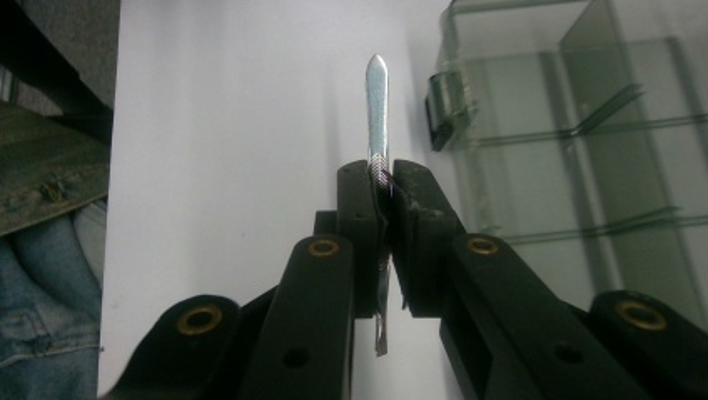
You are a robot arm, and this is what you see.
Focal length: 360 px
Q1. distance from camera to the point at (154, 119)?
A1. roughly 190 mm

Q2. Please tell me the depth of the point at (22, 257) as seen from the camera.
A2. roughly 299 mm

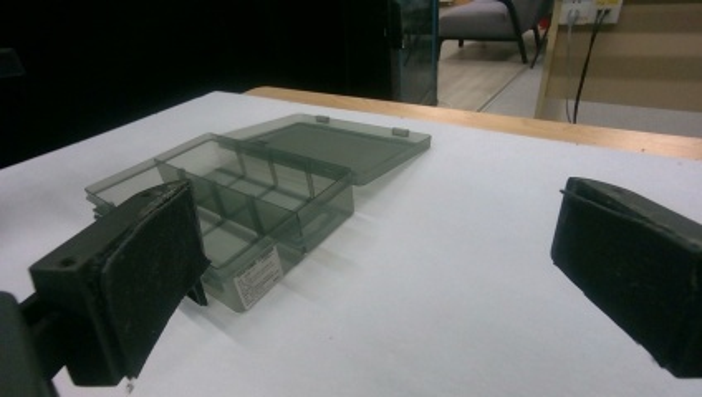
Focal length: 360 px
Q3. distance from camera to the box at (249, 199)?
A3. roughly 273 mm

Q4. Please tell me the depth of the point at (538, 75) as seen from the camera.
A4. roughly 2702 mm

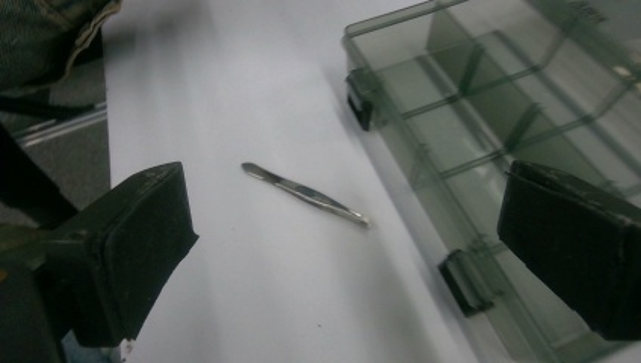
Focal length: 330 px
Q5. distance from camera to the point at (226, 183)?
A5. roughly 204 mm

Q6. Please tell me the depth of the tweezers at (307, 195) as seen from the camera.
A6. roughly 191 mm

